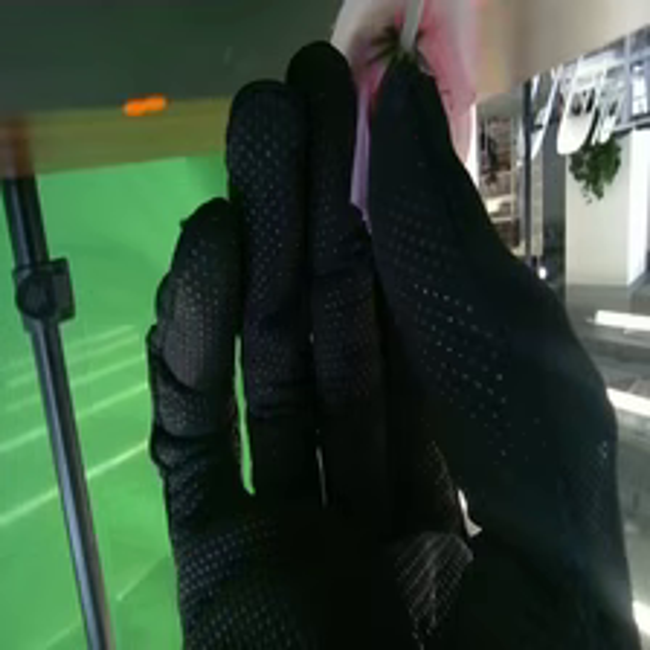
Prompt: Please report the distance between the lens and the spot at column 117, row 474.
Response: 101.9 cm

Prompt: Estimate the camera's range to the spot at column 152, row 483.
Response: 107.3 cm

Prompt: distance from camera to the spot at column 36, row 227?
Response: 26.9 cm

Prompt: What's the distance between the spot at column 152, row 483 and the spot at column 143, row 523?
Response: 7.7 cm

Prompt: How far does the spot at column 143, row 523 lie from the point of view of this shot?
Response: 106.2 cm

